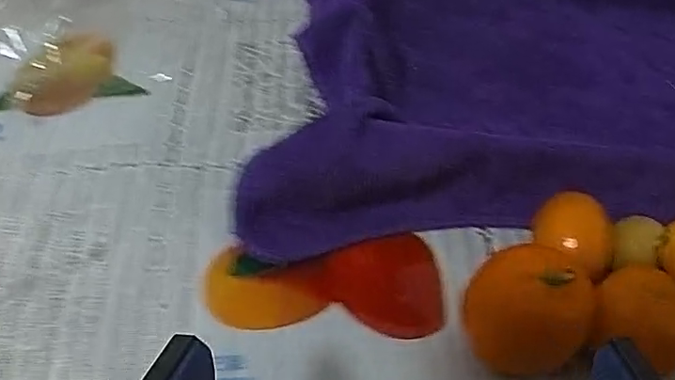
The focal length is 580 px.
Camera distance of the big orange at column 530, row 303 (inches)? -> 6.5 inches
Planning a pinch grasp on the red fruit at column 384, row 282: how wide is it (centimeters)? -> 3.8 centimeters
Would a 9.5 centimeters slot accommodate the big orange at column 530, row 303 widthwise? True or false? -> true
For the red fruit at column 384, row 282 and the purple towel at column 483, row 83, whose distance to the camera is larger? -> the purple towel
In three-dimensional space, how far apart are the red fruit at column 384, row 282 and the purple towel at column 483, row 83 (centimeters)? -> 13.1 centimeters
